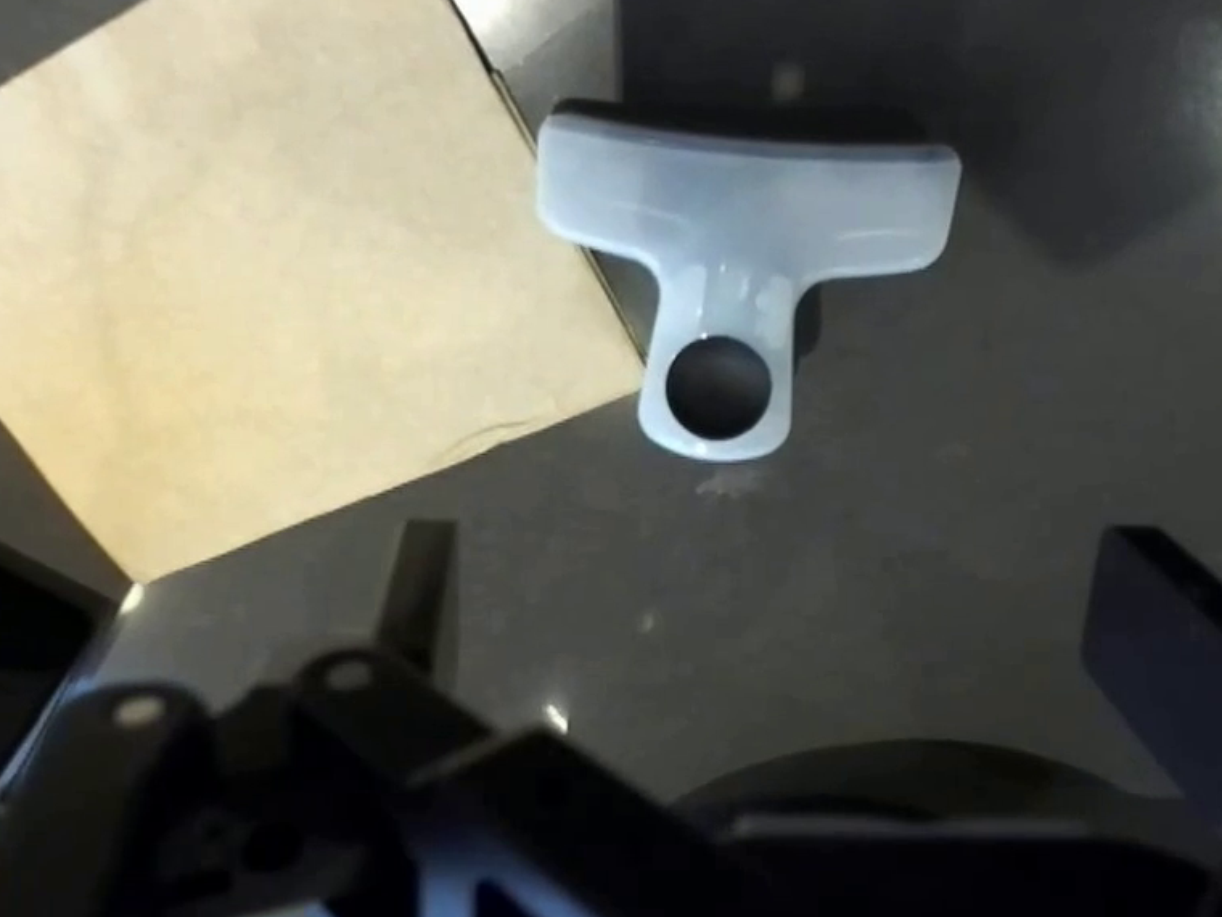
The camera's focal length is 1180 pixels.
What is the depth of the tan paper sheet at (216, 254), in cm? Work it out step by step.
Physical size ≈ 13.1 cm
Opposite edges: (97, 30), (348, 502)
Size in the image = sqrt((348 - 97)^2 + (502 - 30)^2) = 535 px
Distance = focal length * physical size / size in the image = 1180 * 13.1 / 535 = 28.9 cm
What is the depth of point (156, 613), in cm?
35.4
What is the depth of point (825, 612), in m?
0.330
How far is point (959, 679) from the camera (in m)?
0.337
